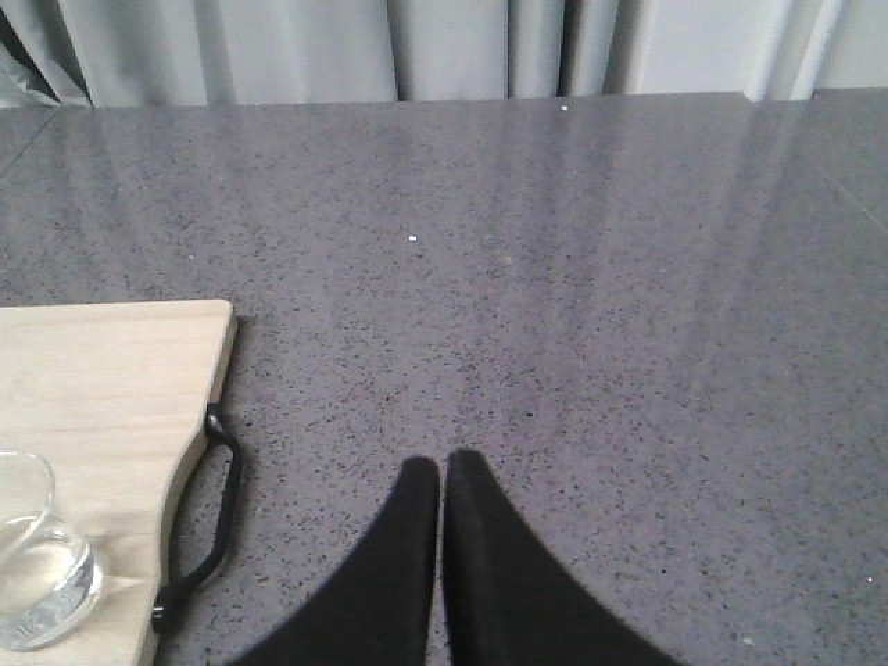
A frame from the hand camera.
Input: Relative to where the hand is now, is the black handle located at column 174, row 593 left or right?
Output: left
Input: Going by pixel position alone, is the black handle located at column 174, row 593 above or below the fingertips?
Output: below
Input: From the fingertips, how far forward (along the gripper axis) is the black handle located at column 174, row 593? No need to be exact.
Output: 12 cm
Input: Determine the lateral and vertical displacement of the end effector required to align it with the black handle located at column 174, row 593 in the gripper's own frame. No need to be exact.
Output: 11 cm left and 13 cm down
